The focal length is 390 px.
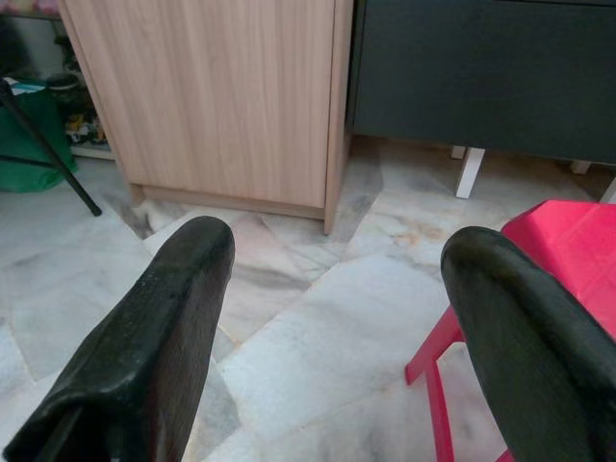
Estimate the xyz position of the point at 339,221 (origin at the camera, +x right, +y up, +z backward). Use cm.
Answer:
(7.4, 2.4, -106.2)

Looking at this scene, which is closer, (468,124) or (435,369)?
(435,369)

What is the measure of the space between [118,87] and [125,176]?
25.0cm

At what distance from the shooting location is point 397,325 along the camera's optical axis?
81.7 cm

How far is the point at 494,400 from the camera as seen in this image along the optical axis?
0.08m

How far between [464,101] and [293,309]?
1.998 feet

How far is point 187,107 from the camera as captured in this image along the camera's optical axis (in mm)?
852

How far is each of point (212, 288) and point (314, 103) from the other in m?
0.76

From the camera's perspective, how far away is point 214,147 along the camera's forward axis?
0.91 m

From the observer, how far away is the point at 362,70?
2.917 feet

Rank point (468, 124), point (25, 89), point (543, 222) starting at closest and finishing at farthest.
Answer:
point (543, 222) < point (468, 124) < point (25, 89)

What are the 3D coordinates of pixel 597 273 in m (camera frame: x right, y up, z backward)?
(0.255, -0.038, -0.346)

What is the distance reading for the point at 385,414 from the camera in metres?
0.68

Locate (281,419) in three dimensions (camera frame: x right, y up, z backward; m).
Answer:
(-0.052, -0.324, -0.670)

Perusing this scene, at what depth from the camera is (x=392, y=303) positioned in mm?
861

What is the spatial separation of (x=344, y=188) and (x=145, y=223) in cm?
56.7

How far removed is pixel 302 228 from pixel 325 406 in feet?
1.55

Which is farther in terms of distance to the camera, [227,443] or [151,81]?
[151,81]

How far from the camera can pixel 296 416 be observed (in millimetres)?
673

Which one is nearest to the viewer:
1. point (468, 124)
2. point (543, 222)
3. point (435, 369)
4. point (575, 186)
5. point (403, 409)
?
point (543, 222)

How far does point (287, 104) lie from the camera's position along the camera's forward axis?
2.646 ft

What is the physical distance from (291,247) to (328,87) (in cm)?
39.9
